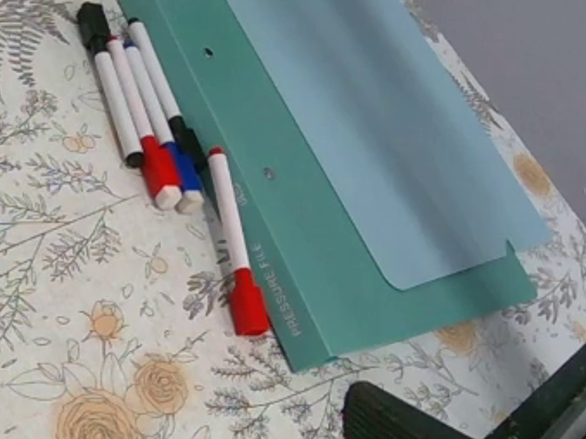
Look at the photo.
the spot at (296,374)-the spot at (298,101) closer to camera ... the spot at (296,374)
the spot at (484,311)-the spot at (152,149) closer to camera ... the spot at (152,149)
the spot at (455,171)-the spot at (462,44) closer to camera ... the spot at (455,171)
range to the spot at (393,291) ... 46 centimeters
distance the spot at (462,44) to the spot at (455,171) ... 22 centimeters
